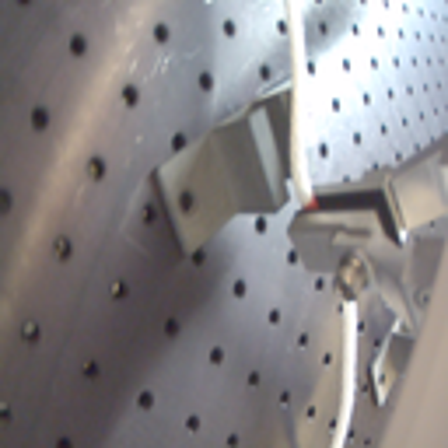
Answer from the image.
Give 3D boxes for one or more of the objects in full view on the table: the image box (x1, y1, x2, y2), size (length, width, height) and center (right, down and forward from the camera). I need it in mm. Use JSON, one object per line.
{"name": "metal bracket", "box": [158, 94, 287, 256], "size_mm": [51, 29, 28], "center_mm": [4, -15, 140]}

